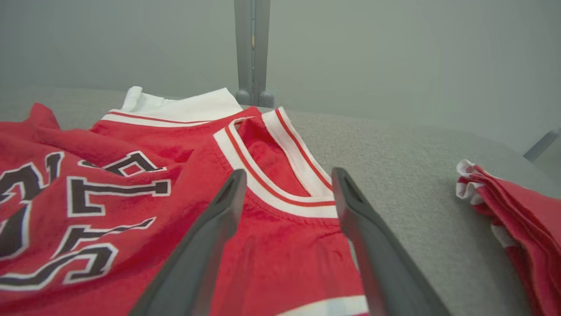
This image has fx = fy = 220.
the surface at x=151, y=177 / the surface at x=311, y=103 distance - 54.0 cm
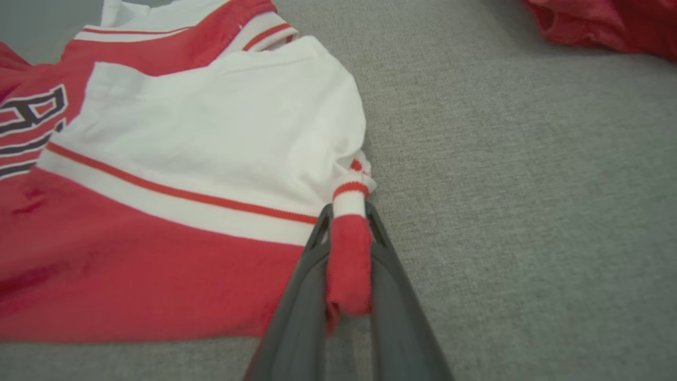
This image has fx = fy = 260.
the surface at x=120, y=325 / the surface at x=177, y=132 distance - 8.3 cm
